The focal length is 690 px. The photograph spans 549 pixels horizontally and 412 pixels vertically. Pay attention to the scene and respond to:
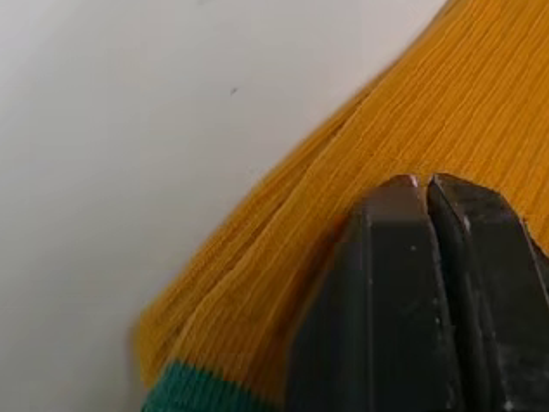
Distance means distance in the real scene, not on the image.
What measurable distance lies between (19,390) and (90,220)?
25mm

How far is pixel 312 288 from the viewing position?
93 mm

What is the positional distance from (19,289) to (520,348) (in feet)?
0.233

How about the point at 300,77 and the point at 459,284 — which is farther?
the point at 300,77

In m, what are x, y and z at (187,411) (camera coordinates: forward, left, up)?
(0.088, 0.010, -0.024)

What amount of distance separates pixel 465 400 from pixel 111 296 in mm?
57

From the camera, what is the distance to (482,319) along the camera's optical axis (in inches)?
2.51

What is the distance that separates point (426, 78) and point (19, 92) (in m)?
0.067

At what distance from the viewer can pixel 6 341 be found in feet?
0.327

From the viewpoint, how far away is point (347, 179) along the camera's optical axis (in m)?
0.104

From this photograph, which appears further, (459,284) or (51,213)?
(51,213)

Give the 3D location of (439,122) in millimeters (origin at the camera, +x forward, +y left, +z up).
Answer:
(110, -27, 14)

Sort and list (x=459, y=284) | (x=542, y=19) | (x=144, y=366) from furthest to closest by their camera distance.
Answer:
(x=542, y=19) → (x=144, y=366) → (x=459, y=284)

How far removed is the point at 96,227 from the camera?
10.7cm

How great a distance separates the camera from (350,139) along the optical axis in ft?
0.351

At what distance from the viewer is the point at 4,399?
0.317 feet

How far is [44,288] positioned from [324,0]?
0.232ft

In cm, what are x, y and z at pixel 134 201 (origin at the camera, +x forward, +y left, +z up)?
(10.9, 2.1, 0.1)

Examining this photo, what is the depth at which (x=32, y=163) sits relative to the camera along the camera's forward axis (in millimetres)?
111

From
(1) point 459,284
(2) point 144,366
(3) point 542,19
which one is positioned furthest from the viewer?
(3) point 542,19

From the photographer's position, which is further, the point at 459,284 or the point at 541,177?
the point at 541,177

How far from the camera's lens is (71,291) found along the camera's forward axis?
0.102 m
